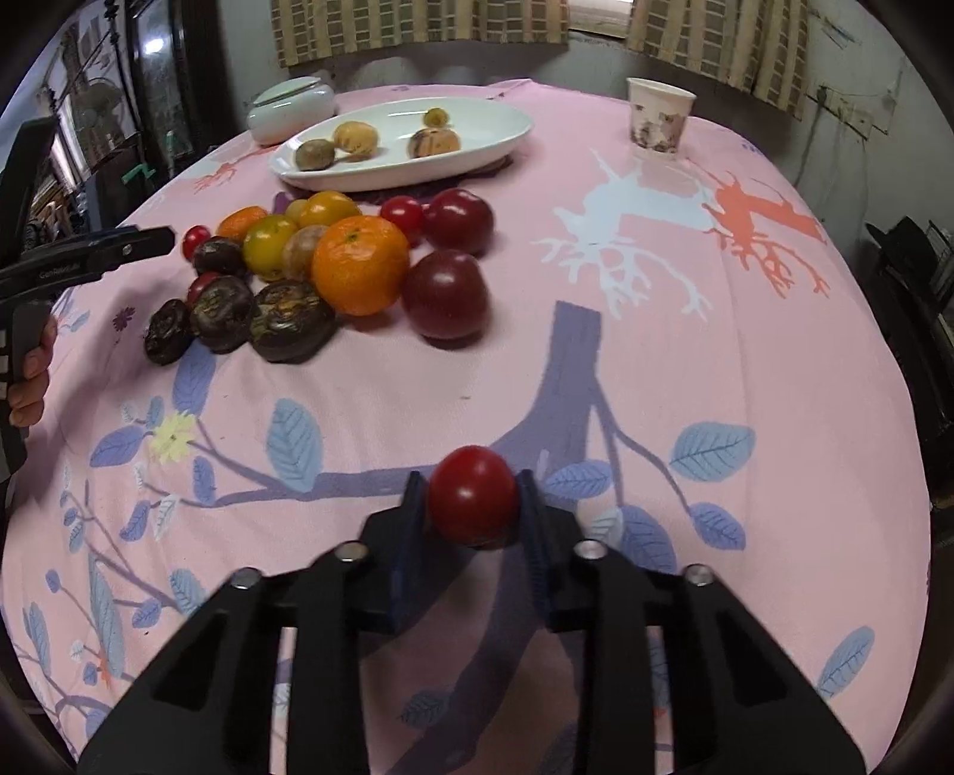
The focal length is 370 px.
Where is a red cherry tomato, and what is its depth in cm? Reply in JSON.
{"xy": [473, 493], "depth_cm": 10.3}
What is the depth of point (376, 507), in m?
0.125
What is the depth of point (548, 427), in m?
0.142
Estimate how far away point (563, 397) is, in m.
0.148
